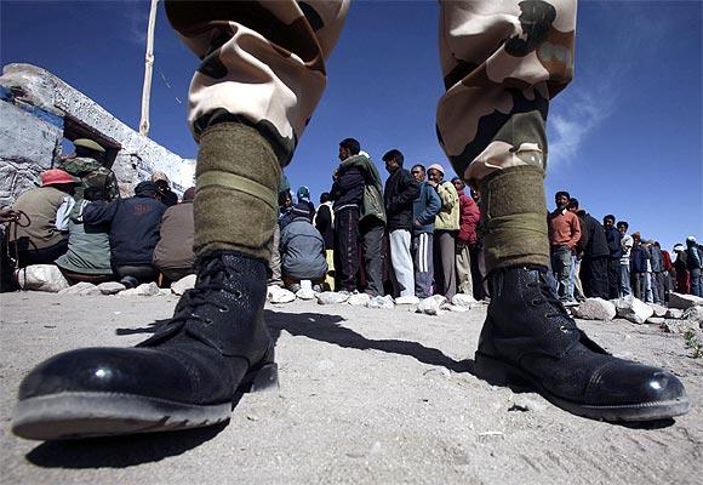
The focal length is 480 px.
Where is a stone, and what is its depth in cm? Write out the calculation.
Position in the image: (41, 278)
Edge pixels: (17, 275), (69, 284)
Apparent size = √((69 - 17)² + (284 - 275)²) = 53 px
Physical size ≈ 51.9 cm
Distance = focal length · physical size / apparent size = 480 · 51.9 / 53 = 470.0 cm
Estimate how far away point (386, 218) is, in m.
5.422
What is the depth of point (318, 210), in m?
6.713
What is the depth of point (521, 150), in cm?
162.6
